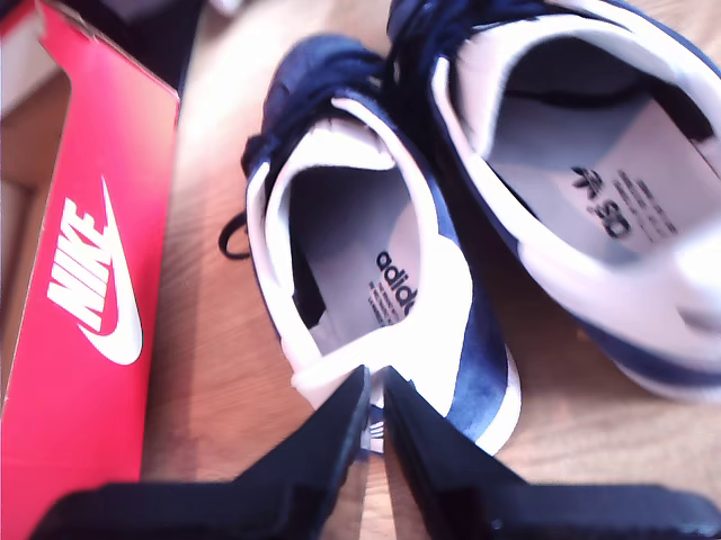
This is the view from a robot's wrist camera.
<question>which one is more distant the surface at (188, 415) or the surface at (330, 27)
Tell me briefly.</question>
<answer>Looks like the surface at (330, 27).</answer>
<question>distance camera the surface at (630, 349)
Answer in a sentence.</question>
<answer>It's about 0.143 meters away.</answer>
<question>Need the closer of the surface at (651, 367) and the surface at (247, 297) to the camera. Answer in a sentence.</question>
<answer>The surface at (651, 367) sits closer.</answer>
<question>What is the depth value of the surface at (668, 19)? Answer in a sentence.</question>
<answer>The depth is 0.246 meters.</answer>
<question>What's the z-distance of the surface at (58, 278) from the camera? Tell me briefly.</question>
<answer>0.270 meters or so.</answer>
